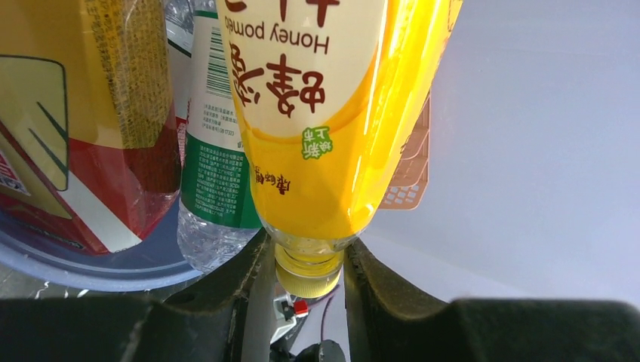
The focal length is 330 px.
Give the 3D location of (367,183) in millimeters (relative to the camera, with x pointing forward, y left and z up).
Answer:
(86, -14, 0)

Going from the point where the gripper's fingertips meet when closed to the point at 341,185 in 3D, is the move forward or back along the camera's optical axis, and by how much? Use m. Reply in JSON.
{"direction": "back", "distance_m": 0.065}

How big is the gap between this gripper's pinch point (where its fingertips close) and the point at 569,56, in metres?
0.505

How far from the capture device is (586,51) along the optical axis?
0.435m

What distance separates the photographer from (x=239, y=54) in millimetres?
72

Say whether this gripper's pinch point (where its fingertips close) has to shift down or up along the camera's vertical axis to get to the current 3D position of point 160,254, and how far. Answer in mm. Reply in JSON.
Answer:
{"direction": "down", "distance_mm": 20}

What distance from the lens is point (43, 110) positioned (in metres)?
0.092

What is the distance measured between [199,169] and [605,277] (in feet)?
3.107

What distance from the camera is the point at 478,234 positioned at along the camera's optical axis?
2.804ft

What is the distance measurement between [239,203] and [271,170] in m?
0.067

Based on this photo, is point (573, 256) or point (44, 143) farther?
point (573, 256)

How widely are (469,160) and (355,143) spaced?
0.676 m

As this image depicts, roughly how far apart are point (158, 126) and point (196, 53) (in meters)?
0.036

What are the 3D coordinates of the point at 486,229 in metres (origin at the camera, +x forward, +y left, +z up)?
(0.822, -0.436, -0.115)

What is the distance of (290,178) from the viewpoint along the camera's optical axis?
0.086 metres

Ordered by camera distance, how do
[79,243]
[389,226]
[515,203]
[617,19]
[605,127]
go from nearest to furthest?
1. [79,243]
2. [617,19]
3. [605,127]
4. [515,203]
5. [389,226]

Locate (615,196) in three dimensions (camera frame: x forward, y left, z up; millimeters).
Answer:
(565, -528, -21)

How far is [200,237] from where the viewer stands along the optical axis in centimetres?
15.8

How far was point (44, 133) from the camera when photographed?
0.097m

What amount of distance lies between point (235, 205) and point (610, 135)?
1.983ft

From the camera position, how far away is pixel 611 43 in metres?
0.417

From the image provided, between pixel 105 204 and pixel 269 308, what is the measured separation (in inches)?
2.95

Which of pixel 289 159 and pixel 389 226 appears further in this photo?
pixel 389 226

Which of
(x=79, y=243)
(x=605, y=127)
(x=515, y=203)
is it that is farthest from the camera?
(x=515, y=203)

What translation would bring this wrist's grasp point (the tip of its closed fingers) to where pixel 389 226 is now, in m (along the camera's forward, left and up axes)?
(0.931, -0.252, -0.121)

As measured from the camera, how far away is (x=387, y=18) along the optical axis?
0.203 ft
